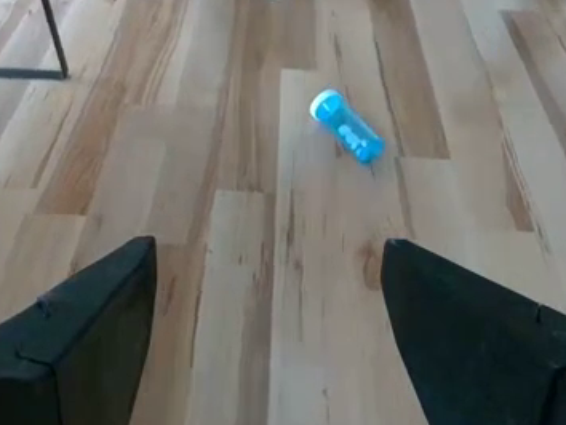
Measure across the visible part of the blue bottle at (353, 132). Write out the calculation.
Real span ≈ 6.9 cm
Edge pixels: (316, 95), (379, 157)
Span in the image = √((379 − 316)² + (157 − 95)²) = 88 px
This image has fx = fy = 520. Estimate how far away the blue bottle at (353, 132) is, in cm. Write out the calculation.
Depth = focal length × real span / span in the image = 520 × 6.9 / 88 = 40.8 cm
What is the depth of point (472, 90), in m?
0.45
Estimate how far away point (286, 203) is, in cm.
37.2
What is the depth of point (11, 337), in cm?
6.4
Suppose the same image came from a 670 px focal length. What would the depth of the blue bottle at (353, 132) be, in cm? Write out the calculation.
Depth = focal length × real span / span in the image = 670 × 6.9 / 88 = 52.5 cm
